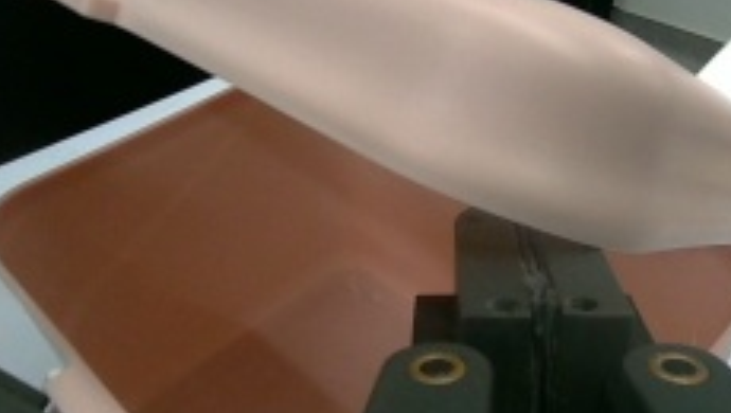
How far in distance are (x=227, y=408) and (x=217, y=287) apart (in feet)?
0.18

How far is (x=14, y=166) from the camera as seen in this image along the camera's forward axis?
0.51 m

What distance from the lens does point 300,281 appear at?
37.4cm

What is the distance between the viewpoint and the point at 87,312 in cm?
29.2

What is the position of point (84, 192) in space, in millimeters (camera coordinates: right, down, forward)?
(-104, -5, 275)

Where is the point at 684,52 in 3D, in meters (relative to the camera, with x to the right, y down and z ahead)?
(0.838, -0.406, 1.721)

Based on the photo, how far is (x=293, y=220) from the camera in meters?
0.35

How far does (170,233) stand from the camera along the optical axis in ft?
1.01

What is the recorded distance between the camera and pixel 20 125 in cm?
78.2

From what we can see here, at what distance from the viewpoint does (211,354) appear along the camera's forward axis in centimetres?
35.0

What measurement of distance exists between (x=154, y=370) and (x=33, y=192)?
0.355 feet

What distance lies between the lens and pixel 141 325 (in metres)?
0.32

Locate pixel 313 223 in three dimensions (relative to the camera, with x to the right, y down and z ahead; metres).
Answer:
(-0.025, 0.009, 0.363)

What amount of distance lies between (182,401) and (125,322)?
0.163ft

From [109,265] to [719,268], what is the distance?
0.23 metres

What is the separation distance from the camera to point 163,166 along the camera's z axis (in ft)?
0.96

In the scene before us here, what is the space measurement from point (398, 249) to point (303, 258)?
51 mm
